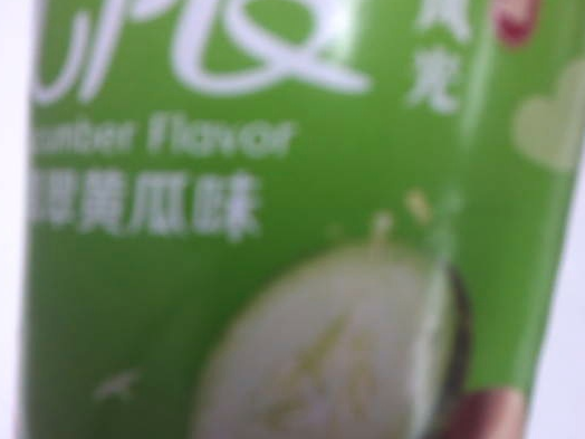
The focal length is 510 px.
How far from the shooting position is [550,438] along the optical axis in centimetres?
25.3

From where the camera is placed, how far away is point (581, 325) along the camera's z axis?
0.252m

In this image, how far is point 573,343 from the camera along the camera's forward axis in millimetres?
252

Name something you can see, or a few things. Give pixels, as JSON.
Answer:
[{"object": "green tub wall", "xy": [303, 237]}]

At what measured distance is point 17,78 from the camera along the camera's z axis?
243 millimetres

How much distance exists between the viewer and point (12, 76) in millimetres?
243

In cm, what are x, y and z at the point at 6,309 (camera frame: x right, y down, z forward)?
(-13.7, 4.3, 24.5)

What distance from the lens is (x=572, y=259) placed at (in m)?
0.251

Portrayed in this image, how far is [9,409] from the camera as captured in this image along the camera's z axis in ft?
0.806

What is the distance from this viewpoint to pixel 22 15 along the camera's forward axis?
242mm
